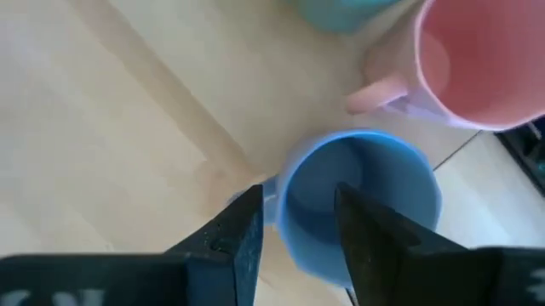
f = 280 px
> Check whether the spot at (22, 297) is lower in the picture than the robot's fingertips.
Yes
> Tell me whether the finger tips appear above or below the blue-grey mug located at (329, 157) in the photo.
Below
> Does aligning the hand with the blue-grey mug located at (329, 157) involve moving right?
Yes
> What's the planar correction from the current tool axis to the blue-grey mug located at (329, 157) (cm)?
right: 3.4 / down: 2.5
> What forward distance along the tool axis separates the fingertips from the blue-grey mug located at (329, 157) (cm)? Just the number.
11.1
